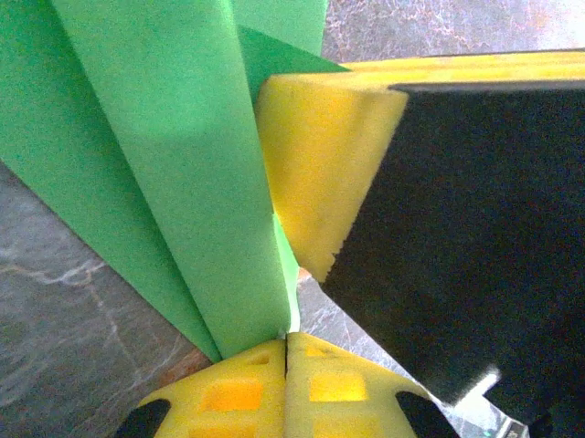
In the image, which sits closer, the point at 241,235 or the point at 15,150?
the point at 15,150

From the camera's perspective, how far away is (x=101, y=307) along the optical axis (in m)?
0.06

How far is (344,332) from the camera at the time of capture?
116 mm

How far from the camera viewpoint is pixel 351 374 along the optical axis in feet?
0.23

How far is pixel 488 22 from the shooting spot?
0.17 meters

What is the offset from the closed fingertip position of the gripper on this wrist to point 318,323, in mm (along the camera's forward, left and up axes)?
(13, -8, 4)

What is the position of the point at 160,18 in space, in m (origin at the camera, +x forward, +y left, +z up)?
(0.049, 0.017, 0.028)

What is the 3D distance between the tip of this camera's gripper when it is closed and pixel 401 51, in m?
0.10

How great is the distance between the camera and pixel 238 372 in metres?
0.07

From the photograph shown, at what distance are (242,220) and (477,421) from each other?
0.30 meters

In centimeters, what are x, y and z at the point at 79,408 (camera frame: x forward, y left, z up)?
(6.1, 3.6, -3.2)

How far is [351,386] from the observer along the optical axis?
2.79 inches

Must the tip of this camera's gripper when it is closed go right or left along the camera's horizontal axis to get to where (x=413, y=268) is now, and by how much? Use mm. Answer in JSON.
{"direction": "right", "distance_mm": 17}

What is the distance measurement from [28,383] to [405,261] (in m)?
0.06

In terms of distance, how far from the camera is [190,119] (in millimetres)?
56

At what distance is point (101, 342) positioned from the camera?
0.204ft

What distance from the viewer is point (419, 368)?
61 millimetres

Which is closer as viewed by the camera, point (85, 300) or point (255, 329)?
point (85, 300)

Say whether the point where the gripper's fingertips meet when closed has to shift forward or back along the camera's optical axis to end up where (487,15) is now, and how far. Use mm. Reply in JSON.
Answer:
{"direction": "forward", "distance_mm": 79}

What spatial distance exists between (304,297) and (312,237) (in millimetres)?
42

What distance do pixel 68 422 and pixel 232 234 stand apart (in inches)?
1.66

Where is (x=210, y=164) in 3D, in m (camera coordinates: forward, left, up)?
(0.061, 0.013, 0.009)

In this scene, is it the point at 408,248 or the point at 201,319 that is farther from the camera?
the point at 201,319

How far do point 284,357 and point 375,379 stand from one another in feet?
0.07
